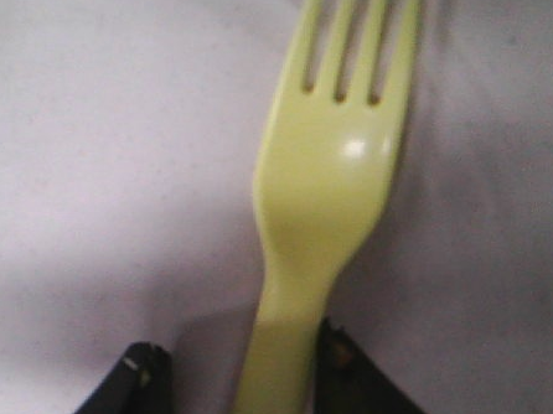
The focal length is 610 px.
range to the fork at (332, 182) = 11.3 centimeters.
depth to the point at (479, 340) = 12.5 centimeters.
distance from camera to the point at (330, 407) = 11.0 centimeters.
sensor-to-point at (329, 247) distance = 11.5 centimeters.
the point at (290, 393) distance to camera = 11.7 centimeters.
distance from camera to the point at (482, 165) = 12.1 centimeters.
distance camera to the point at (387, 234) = 12.2 centimeters.
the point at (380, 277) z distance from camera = 12.3 centimeters.
